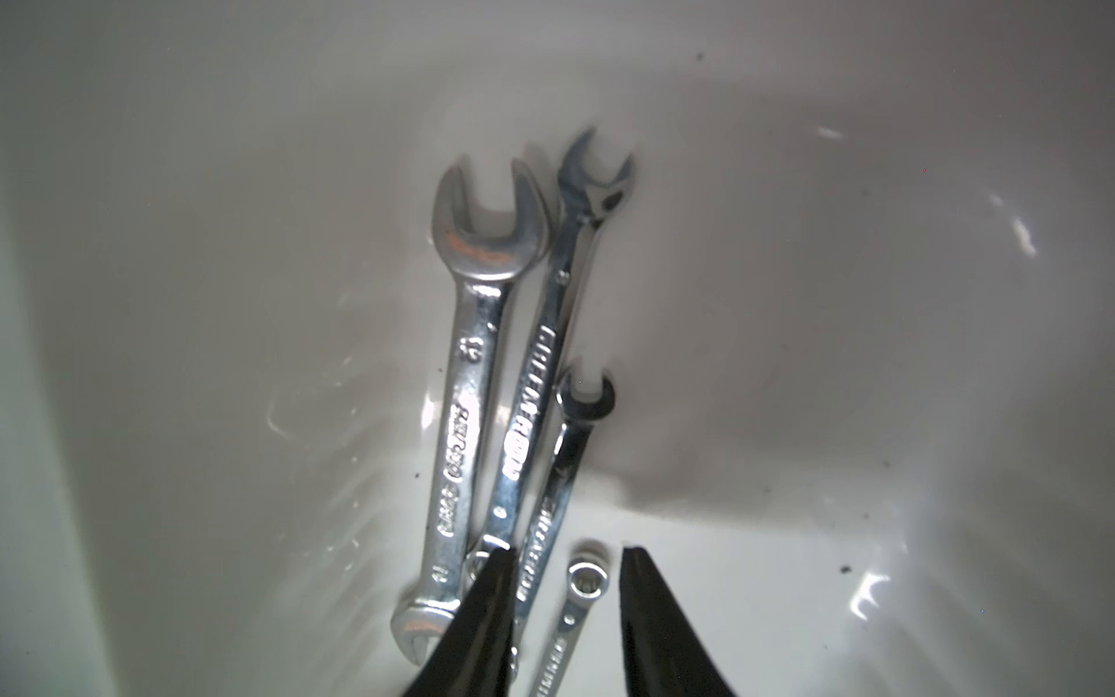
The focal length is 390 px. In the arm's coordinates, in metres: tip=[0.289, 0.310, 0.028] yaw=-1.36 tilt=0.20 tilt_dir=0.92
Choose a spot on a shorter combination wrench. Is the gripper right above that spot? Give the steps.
Shorter combination wrench: at (569, 465)
Where the gripper would land: (569, 515)
Gap right in the picture ≈ 0.000 m
Gap up in the picture ≈ 0.016 m
Picture right, in the arm's axes = (cos(yaw), sin(yaw)) = (cos(-1.36), sin(-1.36)) = (0.209, -0.978)
Picture up, in the arm's axes = (-sin(yaw), cos(yaw)) = (0.978, 0.209)
Move = gap right * picture right + gap up * picture up = 0.000 * (0.209, -0.978) + 0.016 * (0.978, 0.209) = (0.016, 0.003) m
New position = tip + move = (0.289, 0.310) + (0.016, 0.003) = (0.305, 0.313) m
Length of the move = sqrt(0.016^2 + 0.003^2) = 0.016 m
Lined up (within 0.02 m)? 0.016 < 0.02, so yes
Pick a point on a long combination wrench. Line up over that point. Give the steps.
Long combination wrench: at (546, 337)
Where the gripper would land: (569, 515)
Gap right in the picture ≈ -0.006 m
Gap up in the picture ≈ 0.050 m
Picture right, in the arm's axes = (cos(yaw), sin(yaw)) = (cos(-1.36), sin(-1.36)) = (0.209, -0.978)
Picture up, in the arm's axes = (-sin(yaw), cos(yaw)) = (0.978, 0.209)
Move = gap right * picture right + gap up * picture up = -0.006 * (0.209, -0.978) + 0.050 * (0.978, 0.209) = (0.048, 0.016) m
New position = tip + move = (0.289, 0.310) + (0.048, 0.016) = (0.337, 0.326) m
Length of the move = sqrt(0.048^2 + 0.016^2) = 0.051 m
Lined up before moving (within 0.02 m)? 0.051 >= 0.02, so no
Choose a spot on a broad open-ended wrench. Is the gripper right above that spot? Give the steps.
Broad open-ended wrench: at (466, 387)
Where the gripper would land: (569, 515)
Gap right in the picture ≈ -0.027 m
Gap up in the picture ≈ 0.036 m
Picture right, in the arm's axes = (cos(yaw), sin(yaw)) = (cos(-1.36), sin(-1.36)) = (0.209, -0.978)
Picture up, in the arm's axes = (-sin(yaw), cos(yaw)) = (0.978, 0.209)
Move = gap right * picture right + gap up * picture up = -0.027 * (0.209, -0.978) + 0.036 * (0.978, 0.209) = (0.030, 0.034) m
New position = tip + move = (0.289, 0.310) + (0.030, 0.034) = (0.319, 0.344) m
Length of the move = sqrt(0.030^2 + 0.034^2) = 0.045 m
Lined up (within 0.02 m)? 0.045 >= 0.02, so no
